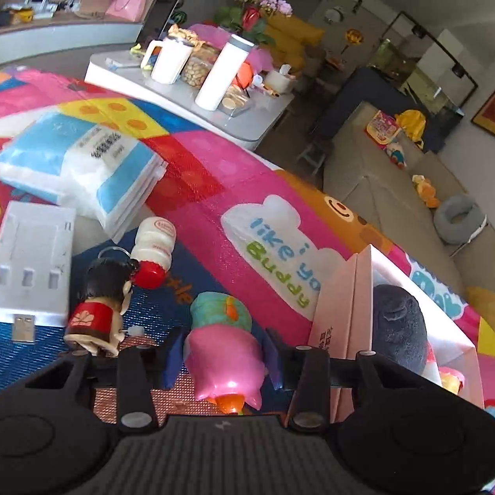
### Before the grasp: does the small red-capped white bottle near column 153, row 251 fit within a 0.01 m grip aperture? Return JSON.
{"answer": false}

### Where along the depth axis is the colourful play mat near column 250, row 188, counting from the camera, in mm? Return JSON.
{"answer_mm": 314}

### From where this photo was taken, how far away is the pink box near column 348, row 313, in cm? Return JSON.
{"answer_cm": 19.0}

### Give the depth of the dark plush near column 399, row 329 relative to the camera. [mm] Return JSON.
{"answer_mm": 185}

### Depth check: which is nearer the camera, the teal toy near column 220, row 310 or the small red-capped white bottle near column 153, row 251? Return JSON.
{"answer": "teal toy"}

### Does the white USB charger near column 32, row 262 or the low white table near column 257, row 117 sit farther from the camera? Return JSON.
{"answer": "low white table"}

